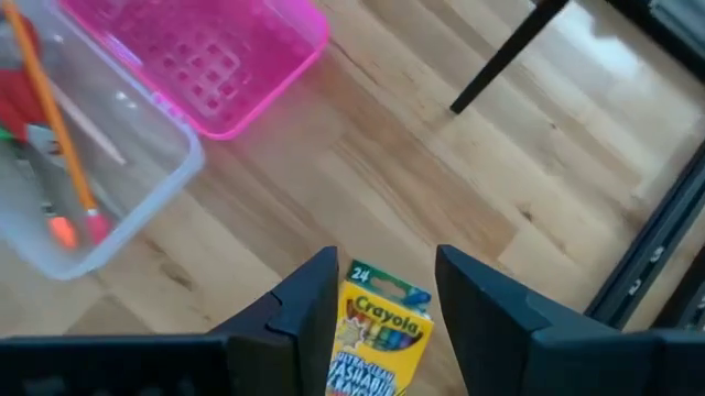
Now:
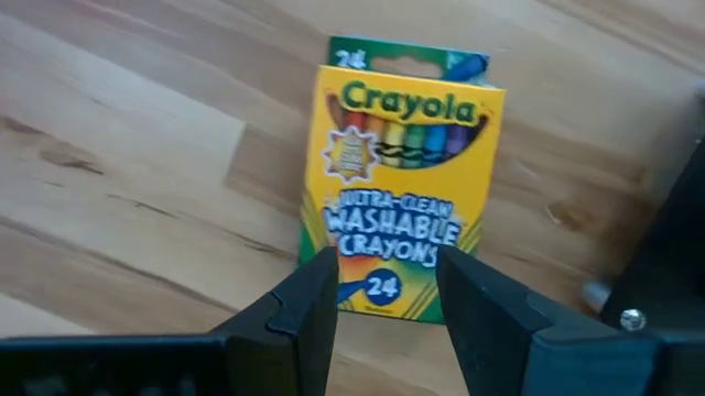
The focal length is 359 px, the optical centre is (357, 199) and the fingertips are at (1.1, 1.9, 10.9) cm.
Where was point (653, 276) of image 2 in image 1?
out of view
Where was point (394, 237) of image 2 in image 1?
[358, 386]
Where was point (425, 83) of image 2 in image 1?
[397, 307]
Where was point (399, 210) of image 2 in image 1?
[365, 371]
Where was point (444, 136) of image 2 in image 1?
[399, 338]
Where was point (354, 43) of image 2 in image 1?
[364, 266]
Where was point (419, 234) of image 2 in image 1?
[372, 388]
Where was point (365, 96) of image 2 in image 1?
[366, 305]
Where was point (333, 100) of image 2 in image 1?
[350, 302]
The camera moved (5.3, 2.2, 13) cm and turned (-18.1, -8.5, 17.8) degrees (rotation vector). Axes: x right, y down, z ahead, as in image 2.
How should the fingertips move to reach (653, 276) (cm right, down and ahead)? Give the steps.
Match in image 1: out of view, so can't triangulate
Depth ≈ 15.4 cm
Right of the camera ≈ 12.9 cm
Down from the camera ≈ 3.4 cm
From the fingertips = (right, down, depth) − fingertips = (12.9, 3.4, 15.4) − (1.1, 1.9, 10.9) = (11.8, 1.5, 4.5) cm
Between the fingers? no
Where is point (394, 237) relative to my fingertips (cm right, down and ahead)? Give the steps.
Match in image 1: (358, 386)
Lens distortion: small
Corrected for the turn = (358, 386) rotated by (18.1, 8.5, -17.8) degrees = (445, 246)
Disparity in x = 445 − 394 = 51 px
Pixels from centre = 445 − 357 = 88 px
Depth = (focal length × move right − pixels from centre × move ahead) ÷ disparity = (359 × 5.3 − 88 × 13) ÷ 51 = (1902.7 − 1144) ÷ 51 = 758.7 ÷ 51 = 14.9 cm
Right of the camera = (x − centre x) × depth ÷ focal length = (394 − 357) × 14.9 ÷ 359 = 1.5 cm
Down from the camera = (y − centre y) × depth ÷ focal length = (237 − 199) × 14.9 ÷ 359 = 1.6 cm
From the fingertips = (right, down, depth) − fingertips = (1.5, 1.6, 14.9) − (1.1, 1.9, 10.9) = (0.4, -0.3, 4.0) cm
Between the fingers? no
